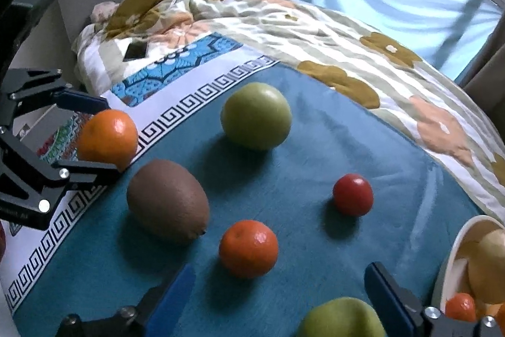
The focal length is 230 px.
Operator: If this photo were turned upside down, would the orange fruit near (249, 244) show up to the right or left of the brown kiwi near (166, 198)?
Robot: left
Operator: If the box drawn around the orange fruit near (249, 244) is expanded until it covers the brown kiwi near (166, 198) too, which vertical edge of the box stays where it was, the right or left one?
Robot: right
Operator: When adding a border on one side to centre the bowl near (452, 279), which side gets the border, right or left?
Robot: right
